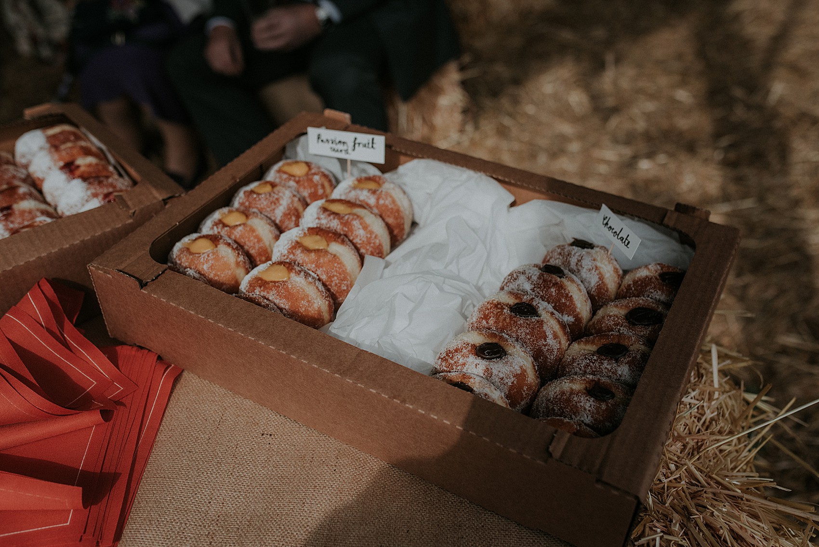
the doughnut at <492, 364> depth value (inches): 22.8
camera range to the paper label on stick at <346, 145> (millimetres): 755
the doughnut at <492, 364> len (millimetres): 85
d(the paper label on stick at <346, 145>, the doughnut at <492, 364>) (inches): 12.1
